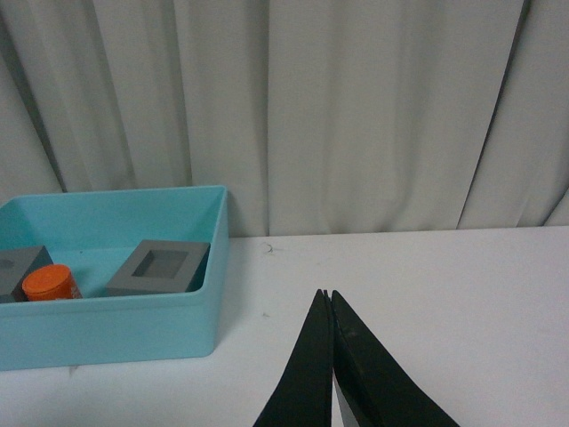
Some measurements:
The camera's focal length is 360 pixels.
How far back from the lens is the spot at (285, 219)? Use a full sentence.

The range from the camera to the spot at (285, 219) is 57.8 cm.

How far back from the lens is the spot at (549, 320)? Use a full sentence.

The range from the camera to the spot at (549, 320) is 43.1 cm.

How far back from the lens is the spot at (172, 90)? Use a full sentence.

The range from the camera to the spot at (172, 90) is 46.3 cm.

